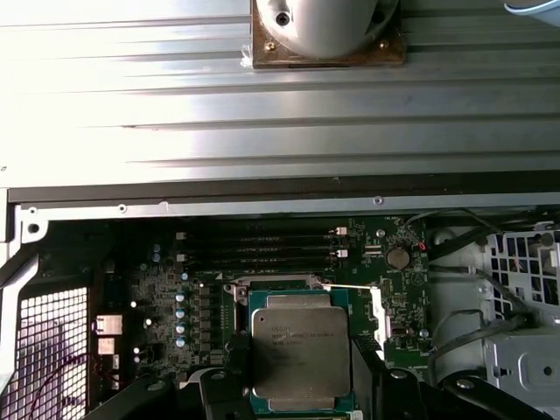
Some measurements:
Comparing the spot at pixel 122,185 and the spot at pixel 180,236, the smaller distance from the camera belongs to the spot at pixel 122,185.
The actual distance between the spot at pixel 458,38 and the spot at pixel 122,185 is close to 0.372 m.
Along the camera's viewing axis, the spot at pixel 479,150 is 0.352 m out.
The estimated distance from the spot at pixel 423,293 to the spot at pixel 78,210 is 0.291 m.
Of the spot at pixel 458,38 and the spot at pixel 78,210, nearest the camera position is the spot at pixel 78,210.
Relative to the camera, the spot at pixel 423,293 sits at a depth of 0.325 m.
From the viewpoint of this photo, the spot at pixel 260,65 is 0.359 m away.
